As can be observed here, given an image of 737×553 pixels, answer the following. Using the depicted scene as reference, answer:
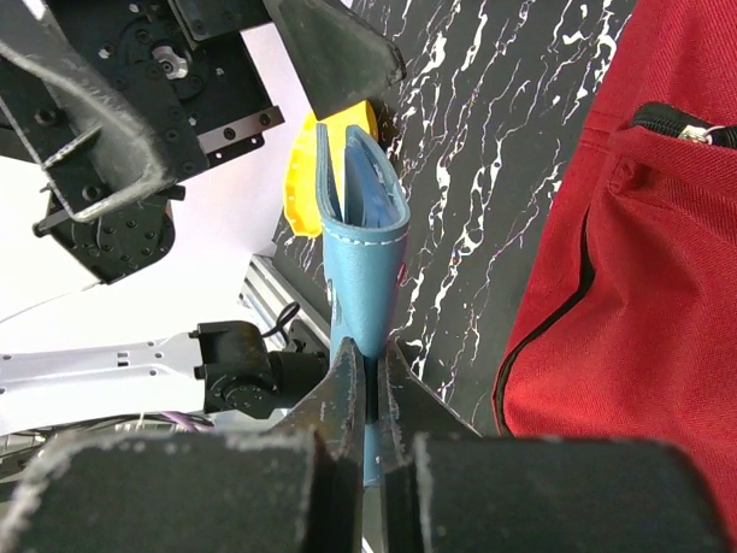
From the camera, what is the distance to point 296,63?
222mm

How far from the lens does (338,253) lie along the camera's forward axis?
0.113m

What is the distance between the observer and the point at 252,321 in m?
0.740

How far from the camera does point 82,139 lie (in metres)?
0.163

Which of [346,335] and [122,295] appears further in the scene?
[122,295]

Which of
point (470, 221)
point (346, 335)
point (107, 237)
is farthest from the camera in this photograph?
point (470, 221)

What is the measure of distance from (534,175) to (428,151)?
13.6 centimetres

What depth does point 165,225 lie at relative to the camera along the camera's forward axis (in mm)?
306

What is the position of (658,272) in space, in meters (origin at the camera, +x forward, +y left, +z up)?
(0.220, -0.138, 0.002)

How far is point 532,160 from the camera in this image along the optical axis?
1.204 feet

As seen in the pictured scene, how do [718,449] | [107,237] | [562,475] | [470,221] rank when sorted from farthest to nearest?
[470,221]
[107,237]
[718,449]
[562,475]

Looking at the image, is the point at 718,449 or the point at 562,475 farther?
the point at 718,449

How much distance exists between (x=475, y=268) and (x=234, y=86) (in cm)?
24.1

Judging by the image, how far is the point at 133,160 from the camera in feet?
0.474

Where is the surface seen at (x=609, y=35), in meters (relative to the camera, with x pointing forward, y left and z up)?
(0.331, -0.172, 0.171)

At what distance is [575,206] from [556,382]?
0.380 feet

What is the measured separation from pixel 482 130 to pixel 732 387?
0.287 meters

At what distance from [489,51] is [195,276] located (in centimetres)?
54.0

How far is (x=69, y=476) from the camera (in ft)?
0.115

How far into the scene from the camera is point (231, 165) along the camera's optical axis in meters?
0.693

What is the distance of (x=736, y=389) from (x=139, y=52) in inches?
11.76

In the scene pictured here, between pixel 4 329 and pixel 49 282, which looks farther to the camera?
pixel 4 329

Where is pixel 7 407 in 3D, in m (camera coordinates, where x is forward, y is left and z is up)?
(0.373, 0.285, -0.104)
